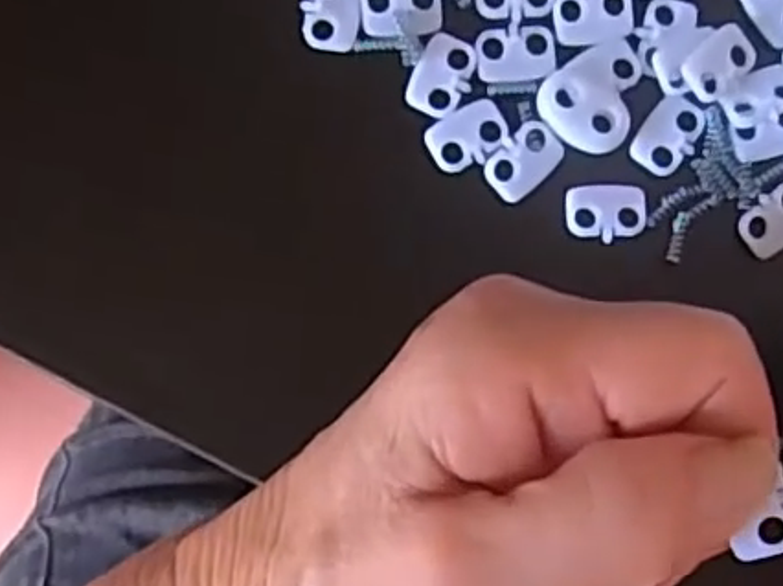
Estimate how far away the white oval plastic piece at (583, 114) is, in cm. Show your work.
Edge pixels: (551, 74), (621, 143)
Real size ~ 2.3 cm
Size in the image = sqrt((621 - 551)**2 + (143 - 74)**2) = 98 px
Focal length ~ 1040 px
Distance = focal length * real size / size in the image = 1040 * 2.3 / 98 = 24.4 cm
